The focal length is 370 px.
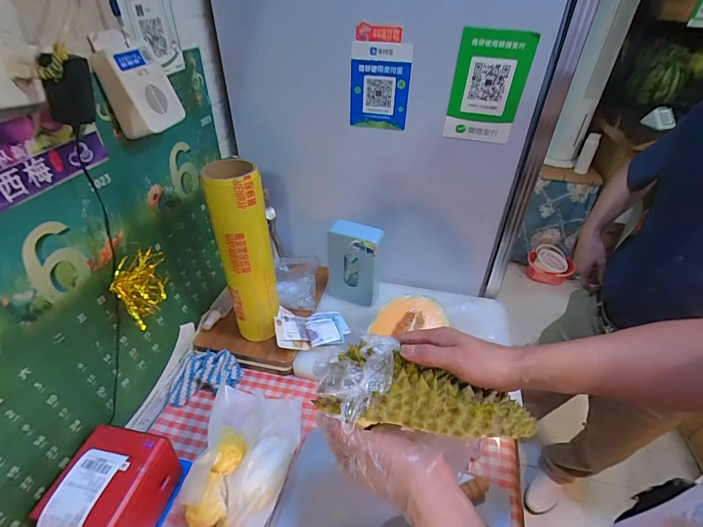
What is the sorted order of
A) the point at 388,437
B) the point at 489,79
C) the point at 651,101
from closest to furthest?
1. the point at 388,437
2. the point at 489,79
3. the point at 651,101

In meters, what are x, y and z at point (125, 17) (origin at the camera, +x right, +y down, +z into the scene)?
(-0.324, -0.353, 0.535)

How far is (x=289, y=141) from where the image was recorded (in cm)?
84.6

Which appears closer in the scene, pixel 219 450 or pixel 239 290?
pixel 219 450

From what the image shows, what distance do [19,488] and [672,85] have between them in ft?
8.124

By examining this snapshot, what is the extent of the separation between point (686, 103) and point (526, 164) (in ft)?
5.650

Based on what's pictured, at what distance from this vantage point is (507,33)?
1.972 ft

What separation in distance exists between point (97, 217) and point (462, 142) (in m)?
0.632

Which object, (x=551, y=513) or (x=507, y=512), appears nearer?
(x=507, y=512)

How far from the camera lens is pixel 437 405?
36.9 centimetres

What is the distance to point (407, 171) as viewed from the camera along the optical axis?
81.2cm

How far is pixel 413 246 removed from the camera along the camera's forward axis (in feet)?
3.035

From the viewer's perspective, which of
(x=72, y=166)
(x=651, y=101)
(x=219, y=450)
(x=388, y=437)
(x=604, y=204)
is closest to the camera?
(x=388, y=437)

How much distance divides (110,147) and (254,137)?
36.7cm

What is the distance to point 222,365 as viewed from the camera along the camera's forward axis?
734 millimetres

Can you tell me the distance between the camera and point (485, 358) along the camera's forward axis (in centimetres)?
39.4

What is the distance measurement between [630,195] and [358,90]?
2.430 feet

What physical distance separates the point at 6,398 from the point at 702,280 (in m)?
1.086

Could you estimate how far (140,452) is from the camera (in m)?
0.519

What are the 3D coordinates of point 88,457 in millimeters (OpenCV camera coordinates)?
(-353, 261, 502)

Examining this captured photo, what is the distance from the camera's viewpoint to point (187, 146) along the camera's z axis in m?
0.711

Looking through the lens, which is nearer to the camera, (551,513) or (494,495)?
(494,495)

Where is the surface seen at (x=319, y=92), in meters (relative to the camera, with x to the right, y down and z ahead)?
(-0.066, -0.351, 0.768)
